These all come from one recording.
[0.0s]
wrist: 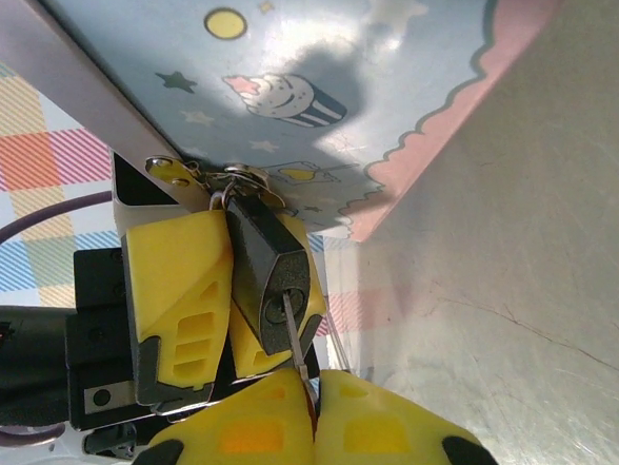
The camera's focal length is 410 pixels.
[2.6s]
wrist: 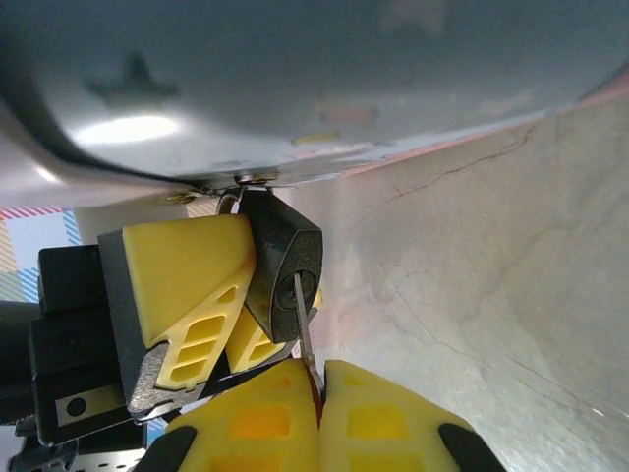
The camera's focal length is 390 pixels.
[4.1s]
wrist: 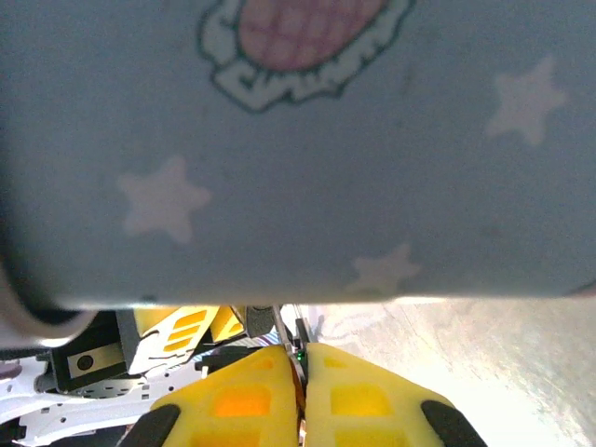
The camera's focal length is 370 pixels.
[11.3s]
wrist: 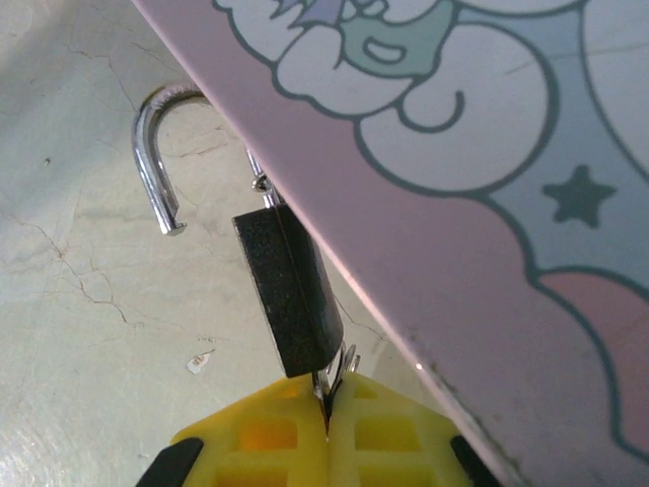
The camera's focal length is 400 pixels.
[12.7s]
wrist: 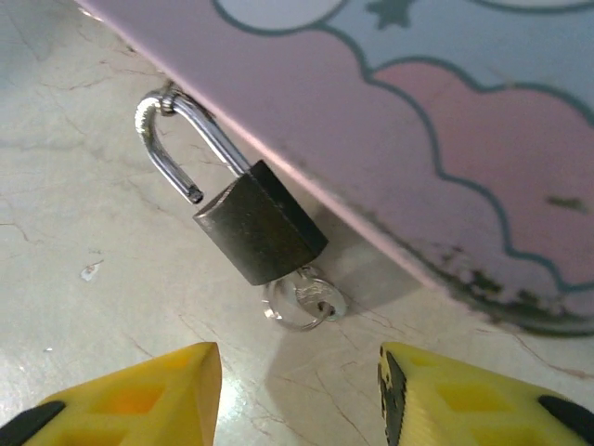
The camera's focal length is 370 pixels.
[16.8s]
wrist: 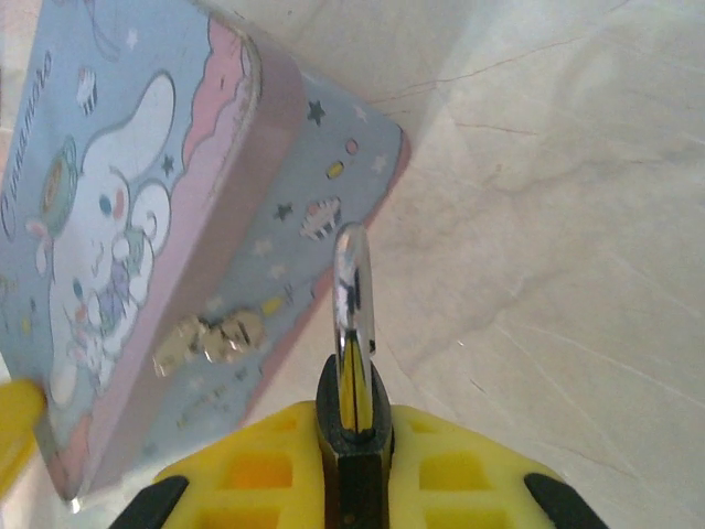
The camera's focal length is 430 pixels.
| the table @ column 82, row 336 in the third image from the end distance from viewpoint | 155 millimeters |
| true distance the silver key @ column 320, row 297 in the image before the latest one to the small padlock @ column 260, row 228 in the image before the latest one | 35 millimeters |
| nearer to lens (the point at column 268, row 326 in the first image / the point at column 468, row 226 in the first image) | the point at column 268, row 326 in the first image |
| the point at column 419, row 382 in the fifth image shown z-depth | 69 millimeters |
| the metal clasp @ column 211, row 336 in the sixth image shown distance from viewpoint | 134 millimeters |
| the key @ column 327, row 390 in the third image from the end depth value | 80 millimeters |
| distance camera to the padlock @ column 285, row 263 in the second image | 94 millimeters |
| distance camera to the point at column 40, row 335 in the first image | 207 millimeters |
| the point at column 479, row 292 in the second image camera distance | 100 millimeters |
